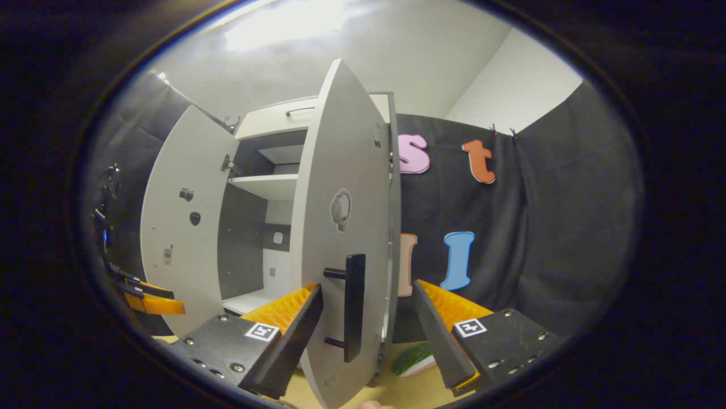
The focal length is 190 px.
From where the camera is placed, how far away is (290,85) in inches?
55.96

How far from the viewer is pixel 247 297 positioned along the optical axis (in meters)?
0.459

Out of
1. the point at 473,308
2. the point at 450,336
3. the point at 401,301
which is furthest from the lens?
the point at 401,301

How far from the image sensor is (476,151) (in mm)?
776

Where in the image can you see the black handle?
[354, 307]

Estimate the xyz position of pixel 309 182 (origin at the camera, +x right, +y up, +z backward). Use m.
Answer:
(-0.051, 0.028, -0.162)

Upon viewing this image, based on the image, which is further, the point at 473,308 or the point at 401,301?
the point at 401,301

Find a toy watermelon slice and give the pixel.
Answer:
(413, 359)

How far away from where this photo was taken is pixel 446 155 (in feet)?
2.583

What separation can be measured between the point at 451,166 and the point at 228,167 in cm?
90.1

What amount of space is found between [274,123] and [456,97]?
7.458ft

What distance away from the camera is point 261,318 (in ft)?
0.256

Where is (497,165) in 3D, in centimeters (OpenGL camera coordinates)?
(71.4, 26.5, -75.5)

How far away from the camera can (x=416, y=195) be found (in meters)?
0.766

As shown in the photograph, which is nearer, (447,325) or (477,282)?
(447,325)

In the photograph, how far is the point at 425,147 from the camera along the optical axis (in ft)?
2.635

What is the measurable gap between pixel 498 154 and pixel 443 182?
437mm

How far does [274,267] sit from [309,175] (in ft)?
2.142

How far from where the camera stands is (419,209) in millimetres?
755
